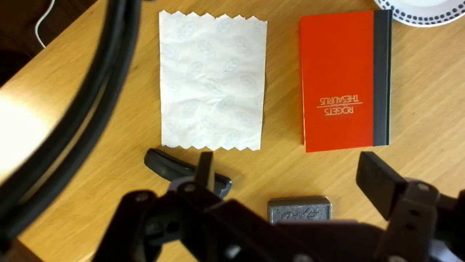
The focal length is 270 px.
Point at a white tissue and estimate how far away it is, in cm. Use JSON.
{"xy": [213, 80], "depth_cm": 49.7}
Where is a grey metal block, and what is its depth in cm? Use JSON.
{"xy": [299, 209], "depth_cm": 53.4}
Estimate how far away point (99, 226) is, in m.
0.54
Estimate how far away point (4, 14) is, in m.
1.16
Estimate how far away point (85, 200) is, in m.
0.52
